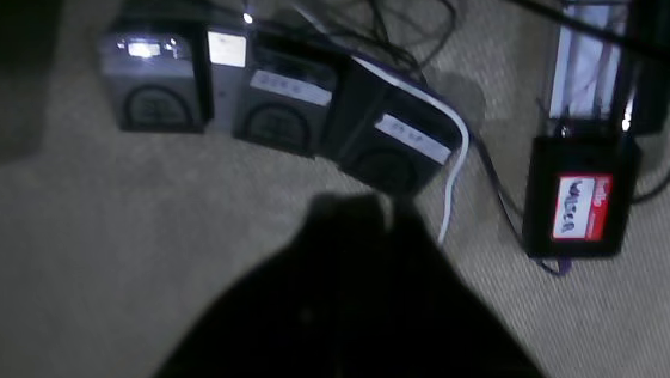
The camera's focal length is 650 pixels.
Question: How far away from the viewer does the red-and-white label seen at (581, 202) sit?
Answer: 62.8 centimetres

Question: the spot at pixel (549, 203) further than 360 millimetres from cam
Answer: Yes

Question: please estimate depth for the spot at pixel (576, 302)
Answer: 76.8 centimetres

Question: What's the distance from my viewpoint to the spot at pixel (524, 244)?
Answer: 66.8 centimetres

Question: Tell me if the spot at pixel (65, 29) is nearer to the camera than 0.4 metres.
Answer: No

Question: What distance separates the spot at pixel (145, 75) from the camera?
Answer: 64.2 centimetres

